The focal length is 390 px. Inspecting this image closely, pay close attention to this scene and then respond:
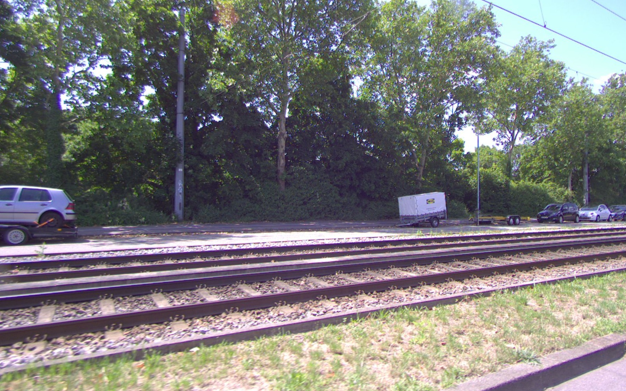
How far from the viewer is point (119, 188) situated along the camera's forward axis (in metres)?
22.3

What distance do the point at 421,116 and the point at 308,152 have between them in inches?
321

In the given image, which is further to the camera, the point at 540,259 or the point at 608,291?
the point at 540,259

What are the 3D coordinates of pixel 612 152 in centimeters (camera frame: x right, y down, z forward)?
(3486, -480, 4474)

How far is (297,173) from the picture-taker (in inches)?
987

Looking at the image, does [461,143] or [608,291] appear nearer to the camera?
[608,291]

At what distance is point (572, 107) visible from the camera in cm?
4028

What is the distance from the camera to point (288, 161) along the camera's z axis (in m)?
27.1

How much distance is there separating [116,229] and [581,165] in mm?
54037

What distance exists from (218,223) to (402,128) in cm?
1358

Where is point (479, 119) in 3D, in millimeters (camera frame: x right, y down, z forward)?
(16268, -7188, 37607)

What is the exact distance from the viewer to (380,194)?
28835 mm

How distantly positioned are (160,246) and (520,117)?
129ft

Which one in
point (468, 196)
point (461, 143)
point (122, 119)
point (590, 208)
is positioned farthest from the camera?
point (468, 196)

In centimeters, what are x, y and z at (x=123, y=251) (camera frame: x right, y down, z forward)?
(-448, 129, 915)

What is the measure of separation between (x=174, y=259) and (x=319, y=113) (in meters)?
22.3

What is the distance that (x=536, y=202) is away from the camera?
38.4m

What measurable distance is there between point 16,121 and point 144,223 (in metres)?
12.0

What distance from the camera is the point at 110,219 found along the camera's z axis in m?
18.9

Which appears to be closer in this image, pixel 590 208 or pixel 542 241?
pixel 542 241

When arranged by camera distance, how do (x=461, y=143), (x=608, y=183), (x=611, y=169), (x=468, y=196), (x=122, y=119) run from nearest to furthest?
(x=122, y=119)
(x=461, y=143)
(x=468, y=196)
(x=611, y=169)
(x=608, y=183)

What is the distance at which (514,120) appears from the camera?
33724mm

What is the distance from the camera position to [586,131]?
40501 mm
